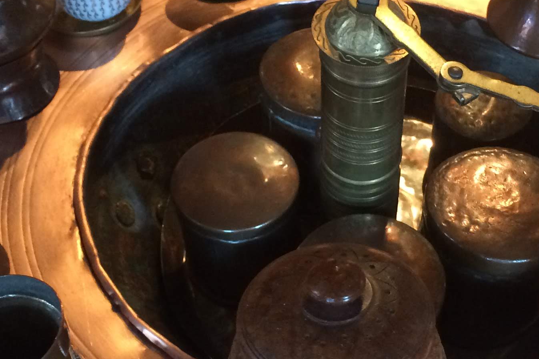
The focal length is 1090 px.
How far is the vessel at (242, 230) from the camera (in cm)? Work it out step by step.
Endpoints: (234, 131), (234, 307)
Physical size ≈ 10.4 cm
Size in pixels = 307 - 131 = 176 px
Depth = focal length × physical size / size in pixels = 1090 × 10.4 / 176 = 64.4 cm
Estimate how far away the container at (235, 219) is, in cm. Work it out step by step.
Endpoints: (233, 132), (235, 307)
Physical size ≈ 10.4 cm
Size in pixels = √((235 - 233)² + (307 - 132)²) = 175 px
Depth = focal length × physical size / size in pixels = 1090 × 10.4 / 175 = 64.8 cm
